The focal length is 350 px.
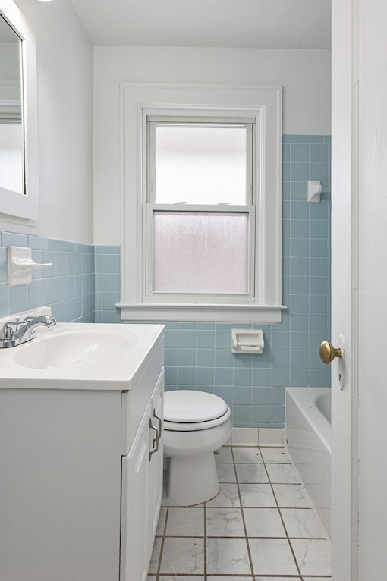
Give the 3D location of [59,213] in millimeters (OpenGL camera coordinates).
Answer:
(-599, 349, -1563)

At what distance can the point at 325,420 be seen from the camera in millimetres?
1733

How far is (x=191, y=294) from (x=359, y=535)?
1.63 m

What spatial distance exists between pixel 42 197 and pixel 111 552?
3.90ft

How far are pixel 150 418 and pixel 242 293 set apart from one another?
4.00 feet

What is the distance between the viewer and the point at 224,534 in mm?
1446

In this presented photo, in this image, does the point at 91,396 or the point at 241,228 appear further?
the point at 241,228

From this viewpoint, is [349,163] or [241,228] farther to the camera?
[241,228]

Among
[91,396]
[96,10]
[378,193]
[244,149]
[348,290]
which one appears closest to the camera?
[378,193]

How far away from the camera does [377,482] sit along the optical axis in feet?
1.86

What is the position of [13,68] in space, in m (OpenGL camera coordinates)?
(-0.60, 0.75, -1.15)

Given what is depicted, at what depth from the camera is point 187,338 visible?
7.00 ft

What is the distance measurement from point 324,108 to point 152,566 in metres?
2.41

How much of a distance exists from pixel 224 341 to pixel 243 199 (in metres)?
0.90

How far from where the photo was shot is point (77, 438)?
0.78 m

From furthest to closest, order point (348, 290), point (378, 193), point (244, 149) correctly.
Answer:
point (244, 149) → point (348, 290) → point (378, 193)

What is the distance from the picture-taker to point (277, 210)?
207cm

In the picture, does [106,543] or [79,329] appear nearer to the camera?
[106,543]

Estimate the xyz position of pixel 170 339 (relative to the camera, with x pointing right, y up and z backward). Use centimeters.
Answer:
(-14, -29, -213)

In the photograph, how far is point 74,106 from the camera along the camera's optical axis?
67.8 inches

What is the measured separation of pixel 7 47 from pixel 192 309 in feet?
4.87

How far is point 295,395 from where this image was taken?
2045 millimetres

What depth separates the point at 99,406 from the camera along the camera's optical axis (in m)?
0.78
